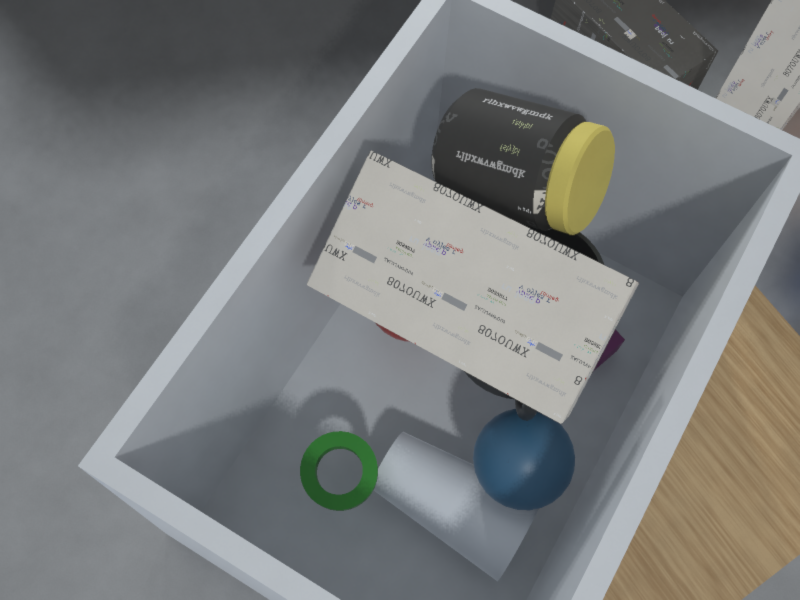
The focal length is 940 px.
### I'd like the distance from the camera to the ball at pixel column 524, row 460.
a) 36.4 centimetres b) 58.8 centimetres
b

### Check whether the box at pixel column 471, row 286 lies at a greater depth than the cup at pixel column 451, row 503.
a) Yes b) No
b

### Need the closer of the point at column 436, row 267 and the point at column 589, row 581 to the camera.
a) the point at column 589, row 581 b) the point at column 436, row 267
a

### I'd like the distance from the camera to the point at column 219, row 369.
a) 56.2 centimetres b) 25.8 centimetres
a

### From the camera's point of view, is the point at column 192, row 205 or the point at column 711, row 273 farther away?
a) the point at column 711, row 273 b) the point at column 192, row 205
b

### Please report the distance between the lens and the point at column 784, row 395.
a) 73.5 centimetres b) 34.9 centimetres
a

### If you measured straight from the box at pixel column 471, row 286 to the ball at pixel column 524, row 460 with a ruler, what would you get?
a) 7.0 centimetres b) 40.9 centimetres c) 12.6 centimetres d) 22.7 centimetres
c

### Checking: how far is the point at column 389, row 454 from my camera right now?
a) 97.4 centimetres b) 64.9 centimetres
b

